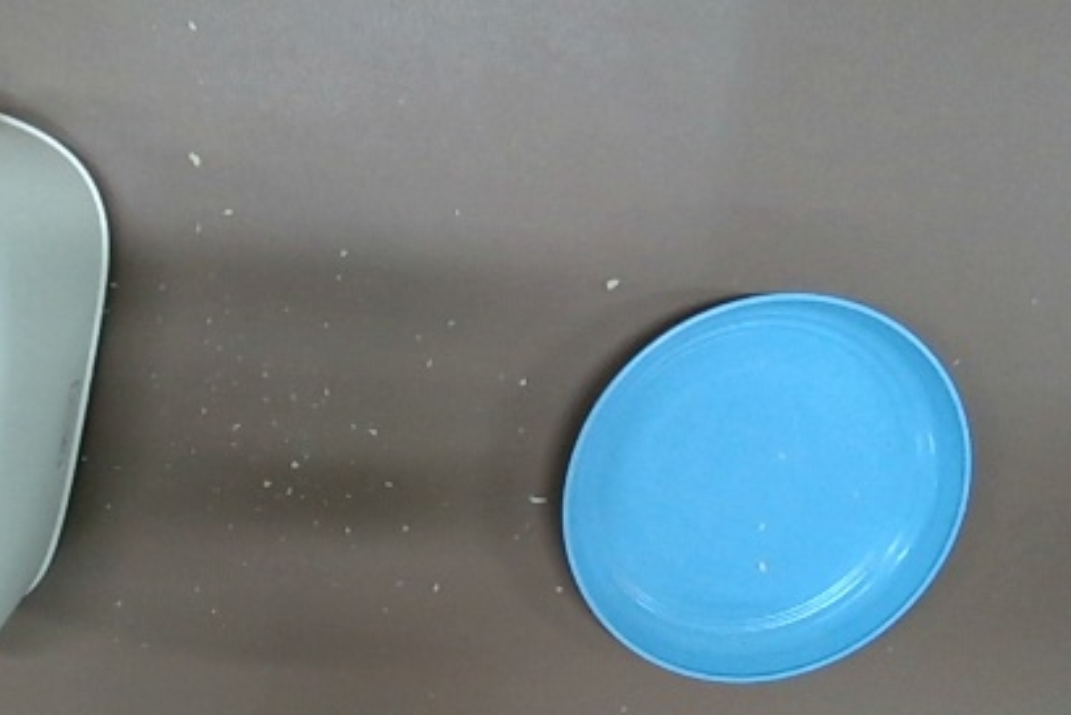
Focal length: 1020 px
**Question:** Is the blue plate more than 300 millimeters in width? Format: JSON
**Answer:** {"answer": false}

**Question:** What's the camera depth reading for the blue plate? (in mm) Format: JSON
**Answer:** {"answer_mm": 504}

